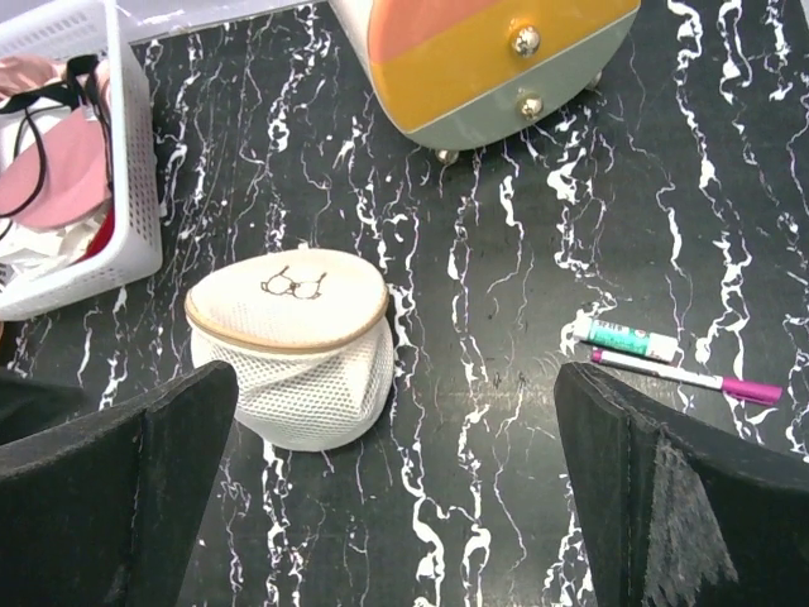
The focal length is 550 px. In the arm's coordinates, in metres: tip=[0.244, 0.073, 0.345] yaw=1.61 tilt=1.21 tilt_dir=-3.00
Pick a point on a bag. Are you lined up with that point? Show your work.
Bag: pixel (293, 361)
Spot straight below the gripper: (512, 449)
Gap right in the picture ≈ -0.147 m
Gap up in the picture ≈ 0.062 m
Picture right, in the arm's axes = (cos(yaw), sin(yaw)) = (cos(1.61), sin(1.61)) = (-0.039, 0.999)
Picture up, in the arm's axes = (-sin(yaw), cos(yaw)) = (-0.999, -0.039)
Move = gap right * picture right + gap up * picture up = -0.147 * (-0.039, 0.999) + 0.062 * (-0.999, -0.039) = (-0.056, -0.149) m
Goal = tip + move = (0.244, 0.073) + (-0.056, -0.149) = (0.188, -0.076) m
Distance to move = sqrt((-0.056)^2 + (-0.149)^2) = 0.159 m
Lined up (within 0.02 m)? 0.159 >= 0.02, so no
